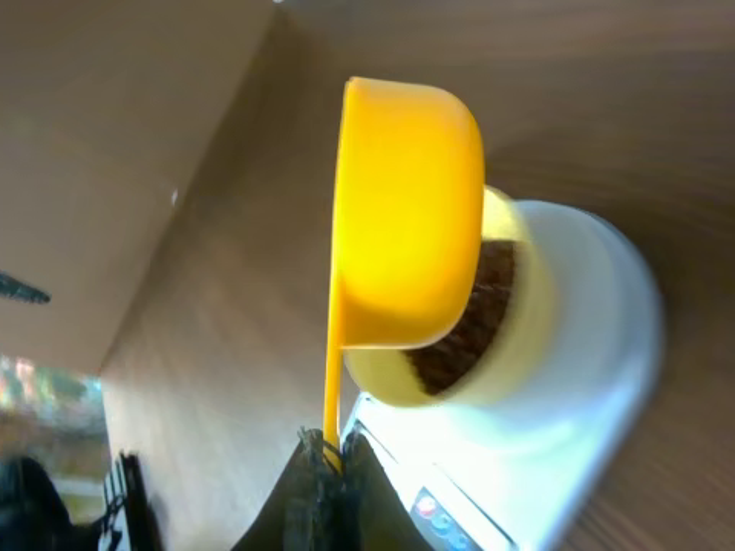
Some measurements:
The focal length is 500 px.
Operator: Taking depth into account, what's the distance between the surface at x=179, y=392 and the surface at x=509, y=185?
A. 984 millimetres B. 499 millimetres
Robot: B
Operator: What is the distance between the surface at x=11, y=156 and the surface at x=98, y=276, measured point to point?
A. 1103 millimetres B. 251 millimetres C. 673 millimetres D. 411 millimetres
Robot: B
Operator: please estimate depth for the surface at x=692, y=473
A. 56 millimetres B. 217 millimetres C. 110 millimetres
Robot: B
Operator: Please report the distance between the lens and the surface at x=509, y=185.
A. 351 millimetres B. 581 millimetres
Robot: A
Operator: does the camera sit more than 500 millimetres from the surface at x=11, y=156
A. No B. Yes
Robot: B
Operator: At what distance from the camera does the surface at x=72, y=187 appear?
A. 853 millimetres B. 557 millimetres
Robot: A
Operator: What's the length of the vector from the surface at x=692, y=473 to the surface at x=150, y=225?
A. 931 millimetres B. 1955 millimetres
Robot: A
